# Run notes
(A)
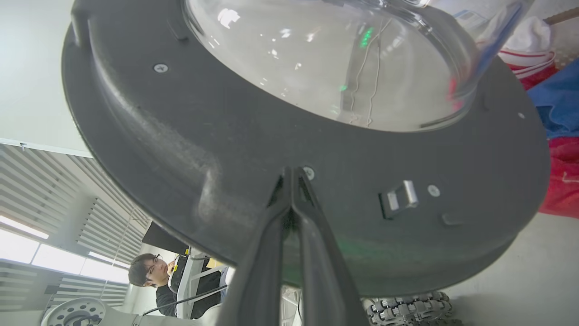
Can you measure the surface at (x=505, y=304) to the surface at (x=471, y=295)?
The distance from the surface at (x=505, y=304) to the surface at (x=471, y=295) is 0.075 m.
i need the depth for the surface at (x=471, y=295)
From the lens, the surface at (x=471, y=295) is about 0.497 m away.
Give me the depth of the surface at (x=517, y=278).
Measured from the camera, the surface at (x=517, y=278) is 0.415 m away.
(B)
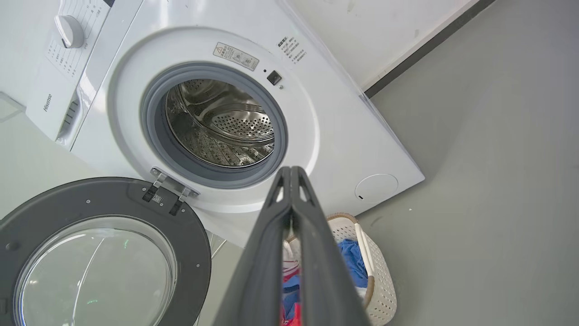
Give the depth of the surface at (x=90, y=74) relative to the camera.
The surface at (x=90, y=74) has a depth from the camera of 0.434 m.
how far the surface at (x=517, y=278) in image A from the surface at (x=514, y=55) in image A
Taking depth into account, the surface at (x=517, y=278) in image A and the surface at (x=514, y=55) in image A are 0.420 m apart.
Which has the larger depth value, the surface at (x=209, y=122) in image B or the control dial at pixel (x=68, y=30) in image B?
Of the surface at (x=209, y=122) in image B and the control dial at pixel (x=68, y=30) in image B, the one farther from the camera is the surface at (x=209, y=122) in image B.
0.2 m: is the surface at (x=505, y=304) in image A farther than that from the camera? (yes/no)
Yes.
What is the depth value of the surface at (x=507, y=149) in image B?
The estimated depth of the surface at (x=507, y=149) in image B from the camera is 0.502 m.
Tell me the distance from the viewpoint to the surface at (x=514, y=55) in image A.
Measured from the camera, the surface at (x=514, y=55) in image A is 0.359 m away.
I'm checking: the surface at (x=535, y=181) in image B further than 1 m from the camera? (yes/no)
No.
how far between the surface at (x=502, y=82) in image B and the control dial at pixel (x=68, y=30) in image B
The estimated distance from the control dial at pixel (x=68, y=30) in image B to the surface at (x=502, y=82) in image B is 1.023 m.
